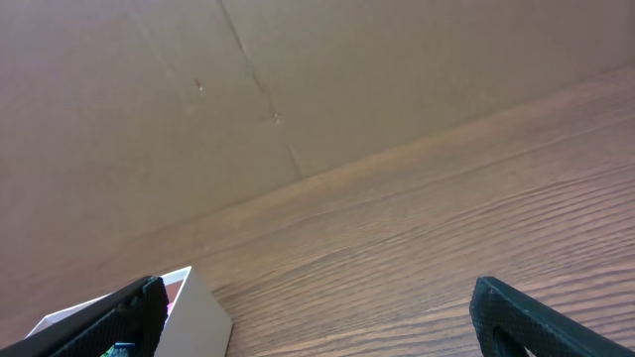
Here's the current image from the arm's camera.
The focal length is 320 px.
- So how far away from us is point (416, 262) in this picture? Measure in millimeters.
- 343 mm
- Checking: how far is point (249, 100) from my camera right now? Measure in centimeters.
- 58.3 cm
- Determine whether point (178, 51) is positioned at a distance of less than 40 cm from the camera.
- no
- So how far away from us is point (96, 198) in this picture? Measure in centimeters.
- 67.3 cm
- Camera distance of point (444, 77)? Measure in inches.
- 22.0 in
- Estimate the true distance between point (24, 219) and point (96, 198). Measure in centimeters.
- 18.7 cm
